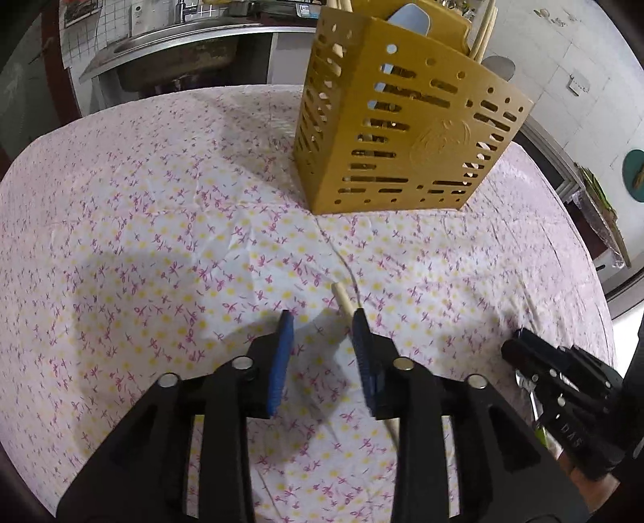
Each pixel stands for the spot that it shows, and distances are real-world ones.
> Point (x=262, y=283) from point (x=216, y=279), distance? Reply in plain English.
Looks like 0.027 metres.
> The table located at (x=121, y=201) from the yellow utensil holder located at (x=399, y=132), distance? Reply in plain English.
Looks like 0.195 metres.
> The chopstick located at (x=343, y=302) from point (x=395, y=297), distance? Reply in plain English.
Looks like 0.034 metres.
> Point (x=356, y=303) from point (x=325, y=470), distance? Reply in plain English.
Looks like 0.097 metres.
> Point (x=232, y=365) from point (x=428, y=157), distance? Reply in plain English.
Looks like 0.158 metres.
